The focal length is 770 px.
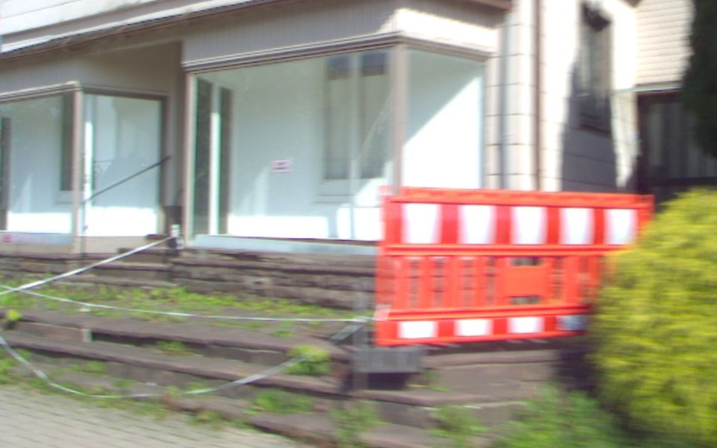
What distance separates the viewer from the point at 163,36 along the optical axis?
9.04 metres

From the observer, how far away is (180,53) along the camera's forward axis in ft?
34.8

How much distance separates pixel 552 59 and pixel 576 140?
1006mm

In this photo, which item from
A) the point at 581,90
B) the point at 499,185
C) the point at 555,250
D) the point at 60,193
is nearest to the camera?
the point at 555,250

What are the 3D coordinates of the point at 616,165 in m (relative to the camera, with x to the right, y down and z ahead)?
(3.25, -0.70, 9.34)

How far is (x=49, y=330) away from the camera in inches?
289

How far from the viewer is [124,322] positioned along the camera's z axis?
7.20m

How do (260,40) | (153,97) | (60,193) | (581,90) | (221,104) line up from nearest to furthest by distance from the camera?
(260,40) → (581,90) → (221,104) → (153,97) → (60,193)

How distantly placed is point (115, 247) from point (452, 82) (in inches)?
200

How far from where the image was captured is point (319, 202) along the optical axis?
8959mm

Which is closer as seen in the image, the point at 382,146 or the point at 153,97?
the point at 382,146

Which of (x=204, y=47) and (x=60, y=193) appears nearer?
(x=204, y=47)

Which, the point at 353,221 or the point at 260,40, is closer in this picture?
the point at 260,40

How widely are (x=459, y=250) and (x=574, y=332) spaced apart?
99 cm

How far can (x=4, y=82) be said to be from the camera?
11177mm

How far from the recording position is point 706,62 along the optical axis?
6.22 m

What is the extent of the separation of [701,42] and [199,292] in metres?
5.56

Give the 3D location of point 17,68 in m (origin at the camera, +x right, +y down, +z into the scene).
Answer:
(-4.64, -2.05, 11.01)

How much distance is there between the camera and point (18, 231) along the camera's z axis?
506 inches

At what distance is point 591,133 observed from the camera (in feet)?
28.4

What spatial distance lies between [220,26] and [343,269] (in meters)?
3.07

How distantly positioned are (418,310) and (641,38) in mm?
5310

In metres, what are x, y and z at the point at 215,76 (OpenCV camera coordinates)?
(-1.62, -1.63, 8.97)
